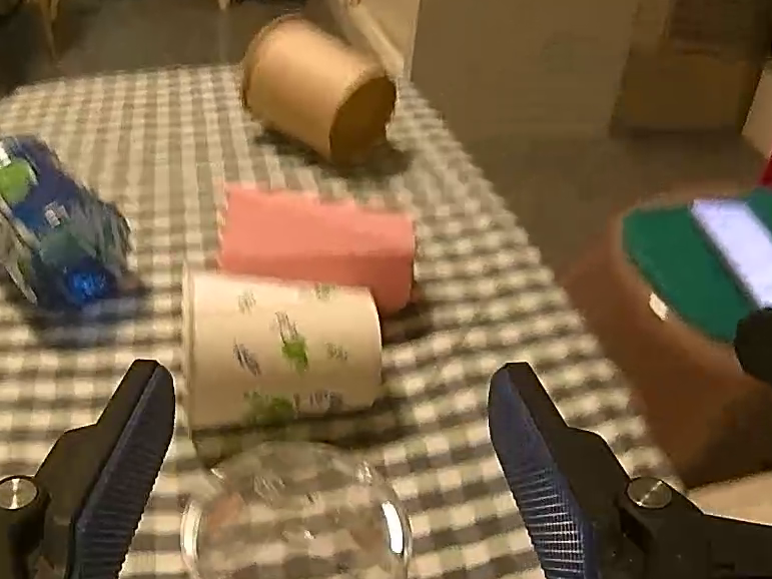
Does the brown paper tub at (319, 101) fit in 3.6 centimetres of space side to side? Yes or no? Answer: No.
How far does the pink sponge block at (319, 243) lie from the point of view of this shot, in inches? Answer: It's about 11.7 inches away.
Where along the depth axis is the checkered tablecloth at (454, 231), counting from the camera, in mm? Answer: Depth: 391 millimetres.
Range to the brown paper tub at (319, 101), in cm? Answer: 42.1 centimetres or so.
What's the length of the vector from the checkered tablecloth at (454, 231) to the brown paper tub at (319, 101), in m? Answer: It's about 0.128 metres.
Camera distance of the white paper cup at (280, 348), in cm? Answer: Close to 24.1 centimetres.
